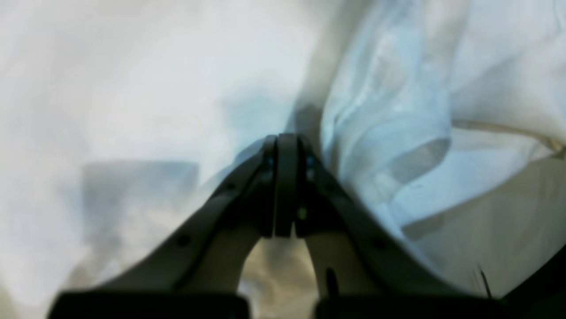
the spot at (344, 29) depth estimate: 11.9 centimetres
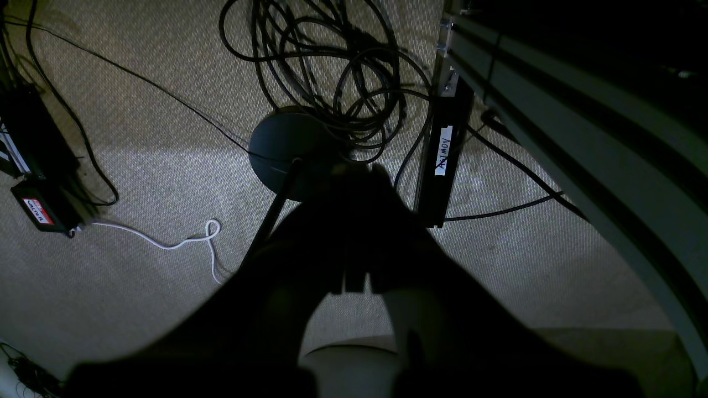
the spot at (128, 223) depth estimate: 46.1 centimetres
